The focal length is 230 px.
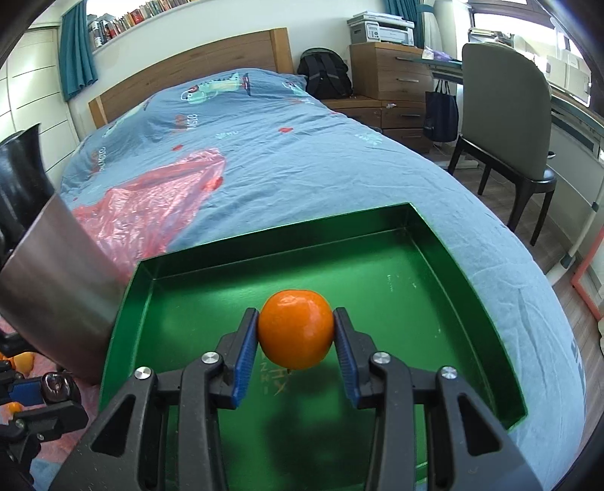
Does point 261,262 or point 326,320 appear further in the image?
point 261,262

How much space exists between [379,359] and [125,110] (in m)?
1.97

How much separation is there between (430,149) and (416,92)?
503 millimetres

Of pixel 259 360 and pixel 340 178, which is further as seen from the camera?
pixel 340 178

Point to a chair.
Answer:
(506, 125)

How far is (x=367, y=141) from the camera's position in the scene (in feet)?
1.43

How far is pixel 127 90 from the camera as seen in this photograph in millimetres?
1019

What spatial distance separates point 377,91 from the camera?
1.15 m

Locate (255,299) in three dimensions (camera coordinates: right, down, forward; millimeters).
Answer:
(-34, 40, 199)

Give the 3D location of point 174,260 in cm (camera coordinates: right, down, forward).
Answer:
(-12.8, 0.7, 22.4)

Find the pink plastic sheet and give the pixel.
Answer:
(151, 212)

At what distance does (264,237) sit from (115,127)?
1306 mm

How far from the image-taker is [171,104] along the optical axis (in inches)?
33.51

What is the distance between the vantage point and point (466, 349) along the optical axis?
0.13m

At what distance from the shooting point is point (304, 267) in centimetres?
21.5

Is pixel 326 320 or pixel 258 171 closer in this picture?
pixel 326 320

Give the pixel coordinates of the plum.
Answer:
(54, 383)

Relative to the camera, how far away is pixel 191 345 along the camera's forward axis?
17.5 cm

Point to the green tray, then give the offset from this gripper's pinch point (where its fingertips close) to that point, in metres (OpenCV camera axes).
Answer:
(434,264), offset (0.123, -0.027, 0.051)

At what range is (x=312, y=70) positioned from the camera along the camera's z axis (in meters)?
1.16

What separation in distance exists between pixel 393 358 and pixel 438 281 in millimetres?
135
